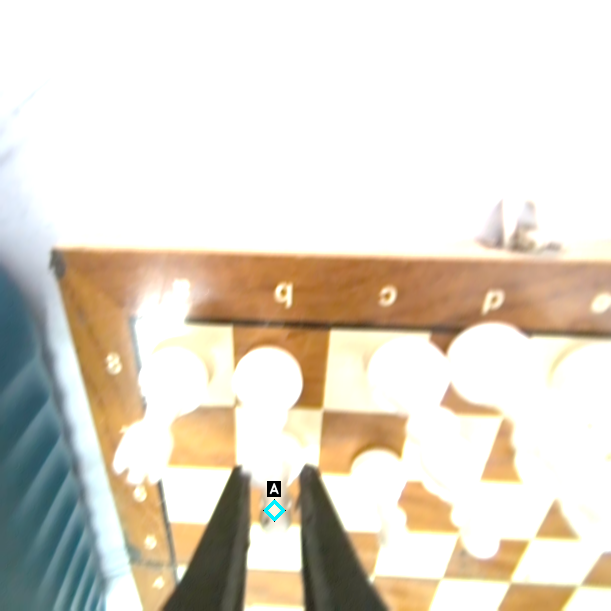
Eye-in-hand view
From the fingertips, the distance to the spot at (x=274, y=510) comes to 10 millimetres.
